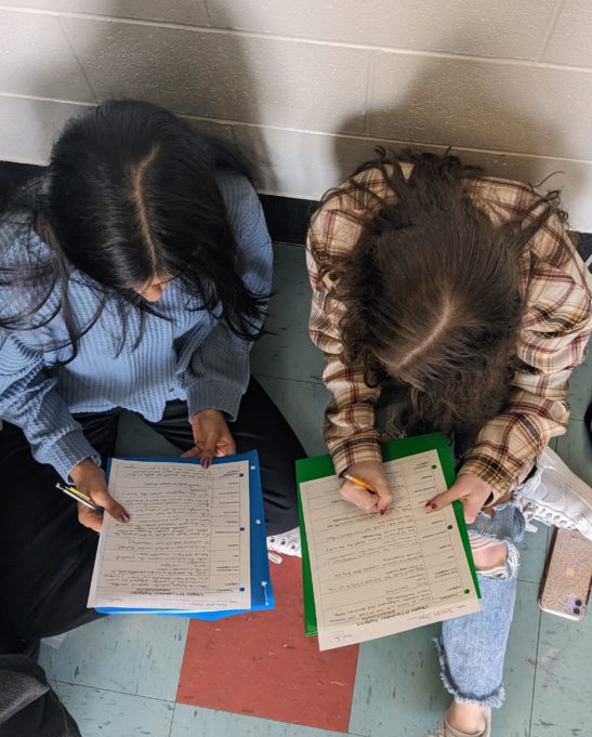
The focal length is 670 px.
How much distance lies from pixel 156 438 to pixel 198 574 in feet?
1.48

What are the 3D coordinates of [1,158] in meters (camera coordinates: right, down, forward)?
(-0.69, -0.49, 1.55)

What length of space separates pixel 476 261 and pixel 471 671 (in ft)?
3.00

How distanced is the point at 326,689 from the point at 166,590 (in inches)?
20.8

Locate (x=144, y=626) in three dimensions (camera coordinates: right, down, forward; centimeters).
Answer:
(-35, 59, 155)

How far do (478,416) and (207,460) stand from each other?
1.72 ft

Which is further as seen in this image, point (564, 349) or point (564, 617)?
point (564, 617)

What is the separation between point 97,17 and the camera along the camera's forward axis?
1.04 meters

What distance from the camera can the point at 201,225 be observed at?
94 centimetres

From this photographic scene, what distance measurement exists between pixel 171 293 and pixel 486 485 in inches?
26.5

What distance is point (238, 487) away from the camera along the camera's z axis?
1.29 meters

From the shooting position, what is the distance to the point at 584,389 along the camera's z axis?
5.27ft

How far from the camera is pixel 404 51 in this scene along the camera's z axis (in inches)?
39.9

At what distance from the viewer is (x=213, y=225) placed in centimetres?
97

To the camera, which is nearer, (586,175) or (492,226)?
(492,226)

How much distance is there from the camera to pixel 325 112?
1195 mm

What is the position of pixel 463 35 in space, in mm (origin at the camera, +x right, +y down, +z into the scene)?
(244, -486, 966)

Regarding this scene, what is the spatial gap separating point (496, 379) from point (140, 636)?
1.02 metres

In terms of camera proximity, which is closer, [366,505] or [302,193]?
[366,505]

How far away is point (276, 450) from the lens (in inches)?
57.4

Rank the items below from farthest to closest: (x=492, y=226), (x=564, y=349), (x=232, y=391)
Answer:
(x=232, y=391) → (x=564, y=349) → (x=492, y=226)

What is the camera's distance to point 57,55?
115cm

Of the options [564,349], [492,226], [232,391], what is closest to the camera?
[492,226]
